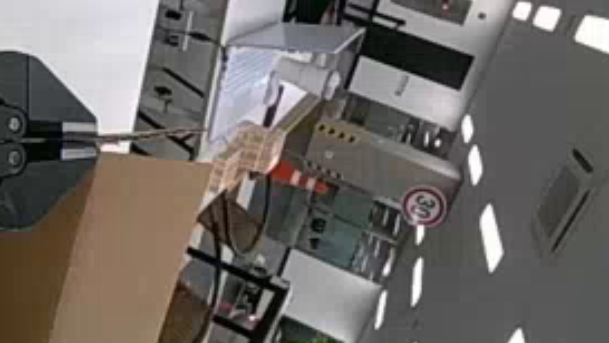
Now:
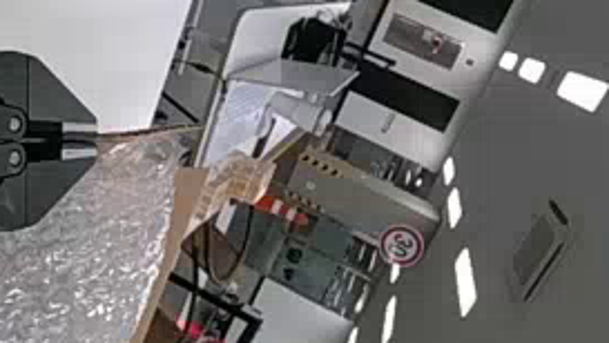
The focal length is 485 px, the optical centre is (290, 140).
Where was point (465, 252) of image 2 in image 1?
[489, 208]
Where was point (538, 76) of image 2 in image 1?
[554, 23]
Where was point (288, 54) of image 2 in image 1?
[290, 17]
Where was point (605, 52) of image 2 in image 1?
out of view
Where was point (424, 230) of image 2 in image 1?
[446, 189]
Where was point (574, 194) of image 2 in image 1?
[598, 141]
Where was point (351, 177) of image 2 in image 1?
[368, 142]
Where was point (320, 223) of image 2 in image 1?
[341, 191]
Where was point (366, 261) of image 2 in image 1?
[391, 225]
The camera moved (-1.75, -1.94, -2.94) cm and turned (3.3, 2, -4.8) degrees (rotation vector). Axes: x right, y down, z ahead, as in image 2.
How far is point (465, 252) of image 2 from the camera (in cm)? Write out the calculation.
In image 1: (489, 208)
Lens distortion: small
With the camera's turn undone = (489, 208) rotated by (-3.3, -2, 4.8) degrees = (464, 251)
Disparity in x = 464 − 465 = -1 px, too small to triangulate
Depth ≈ 609.6 cm
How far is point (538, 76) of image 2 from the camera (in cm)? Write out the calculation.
In image 1: (554, 23)
Lens distortion: small
With the camera's turn undone = (554, 23) rotated by (-3.3, -2, 4.8) degrees = (537, 75)
Disparity in x = 537 − 538 = -1 px, too small to triangulate
Depth ≈ 668.7 cm
